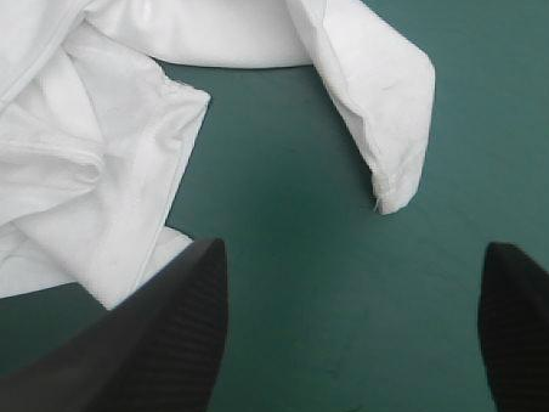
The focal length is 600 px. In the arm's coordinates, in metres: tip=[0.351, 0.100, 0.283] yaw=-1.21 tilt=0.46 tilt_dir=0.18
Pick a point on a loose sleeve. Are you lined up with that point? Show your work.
Loose sleeve: pixel (379, 95)
Where the gripper would land: (316, 217)
Gap right in the image ≈ 0.031 m
Gap up in the image ≈ 0.065 m
Image right, in the arm's axes = (cos(yaw), sin(yaw)) = (cos(-1.21), sin(-1.21)) = (0.353, -0.936)
Image up, in the arm's axes = (-sin(yaw), cos(yaw)) = (0.936, 0.353)
Move = gap right × image right + gap up × image up = 0.031 × (0.353, -0.936) + 0.065 × (0.936, 0.353) = (0.072, -0.006) m
New position = tip + move = (0.351, 0.100) + (0.072, -0.006) = (0.423, 0.094) m
Distance to move = √(0.072² + (-0.006)²) = 0.072 m
Lined up (within 0.02 m)? 0.072 ≥ 0.02, so no
